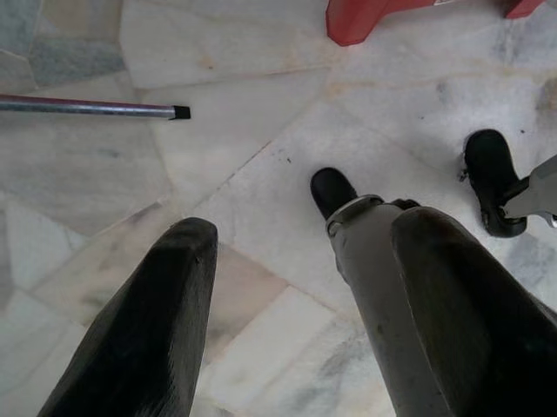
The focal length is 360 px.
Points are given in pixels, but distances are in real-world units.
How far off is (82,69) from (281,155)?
1.239 ft

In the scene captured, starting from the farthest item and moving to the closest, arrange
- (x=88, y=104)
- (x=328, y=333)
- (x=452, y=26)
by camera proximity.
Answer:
(x=328, y=333)
(x=452, y=26)
(x=88, y=104)

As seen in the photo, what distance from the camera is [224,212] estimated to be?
2.080ft

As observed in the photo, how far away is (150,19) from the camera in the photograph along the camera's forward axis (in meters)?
0.59

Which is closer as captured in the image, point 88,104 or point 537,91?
point 88,104

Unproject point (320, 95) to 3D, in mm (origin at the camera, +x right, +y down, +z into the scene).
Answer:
(65, -192, 598)

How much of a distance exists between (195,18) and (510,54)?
0.53m

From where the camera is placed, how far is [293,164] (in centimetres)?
61.8

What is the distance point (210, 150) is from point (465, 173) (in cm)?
45.0

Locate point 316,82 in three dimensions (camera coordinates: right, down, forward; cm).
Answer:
(5.7, -21.2, 59.5)

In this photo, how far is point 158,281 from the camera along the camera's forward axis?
0.07 m

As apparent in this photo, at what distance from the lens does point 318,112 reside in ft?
1.98

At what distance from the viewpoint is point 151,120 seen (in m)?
0.61

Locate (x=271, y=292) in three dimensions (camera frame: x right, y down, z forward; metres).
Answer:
(-0.020, 0.159, 0.656)

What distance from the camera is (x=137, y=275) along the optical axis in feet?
0.22

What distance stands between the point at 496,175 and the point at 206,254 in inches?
24.35

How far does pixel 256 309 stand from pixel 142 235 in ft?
0.83

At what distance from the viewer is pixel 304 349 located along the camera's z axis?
2.213ft

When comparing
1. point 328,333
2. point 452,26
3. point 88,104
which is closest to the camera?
point 88,104

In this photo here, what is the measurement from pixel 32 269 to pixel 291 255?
1.638 feet

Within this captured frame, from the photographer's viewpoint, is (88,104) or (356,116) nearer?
(88,104)

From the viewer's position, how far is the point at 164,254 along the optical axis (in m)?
0.07
